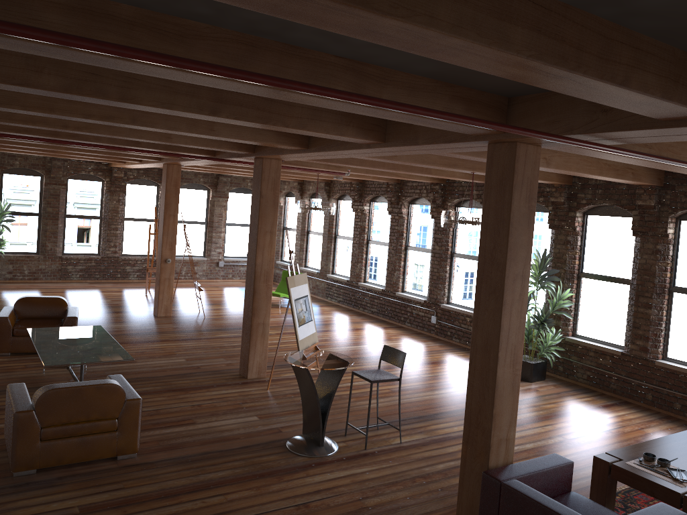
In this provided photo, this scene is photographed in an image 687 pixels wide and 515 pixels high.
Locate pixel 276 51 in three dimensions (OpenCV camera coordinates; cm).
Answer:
(-38, -100, 333)

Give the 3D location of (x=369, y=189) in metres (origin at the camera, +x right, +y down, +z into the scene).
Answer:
(0.62, -0.97, 14.16)

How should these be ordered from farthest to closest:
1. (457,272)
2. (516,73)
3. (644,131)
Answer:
(457,272), (644,131), (516,73)

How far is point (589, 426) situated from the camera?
7.40m

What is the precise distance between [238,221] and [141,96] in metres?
13.9

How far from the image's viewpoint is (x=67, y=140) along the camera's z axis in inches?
328

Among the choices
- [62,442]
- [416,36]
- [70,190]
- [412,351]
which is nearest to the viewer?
[416,36]

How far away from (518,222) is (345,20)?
2927mm

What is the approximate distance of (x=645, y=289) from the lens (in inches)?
334

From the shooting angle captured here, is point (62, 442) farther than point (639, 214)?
No

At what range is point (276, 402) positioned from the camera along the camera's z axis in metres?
7.40

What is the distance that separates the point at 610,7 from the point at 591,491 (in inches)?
166

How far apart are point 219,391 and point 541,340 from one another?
17.7ft

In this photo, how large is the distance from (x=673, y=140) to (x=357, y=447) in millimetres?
4205

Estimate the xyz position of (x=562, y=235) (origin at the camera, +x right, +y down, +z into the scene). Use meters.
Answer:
(3.57, 0.08, 9.68)

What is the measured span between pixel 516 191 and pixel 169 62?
9.62ft

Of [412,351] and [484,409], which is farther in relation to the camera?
[412,351]

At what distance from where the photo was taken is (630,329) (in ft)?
28.4

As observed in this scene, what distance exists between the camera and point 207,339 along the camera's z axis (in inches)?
409

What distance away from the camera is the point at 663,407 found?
26.9 ft

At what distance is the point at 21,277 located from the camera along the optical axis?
48.8 ft

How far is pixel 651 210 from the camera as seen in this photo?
27.2ft

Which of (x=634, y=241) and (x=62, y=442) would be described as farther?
(x=634, y=241)
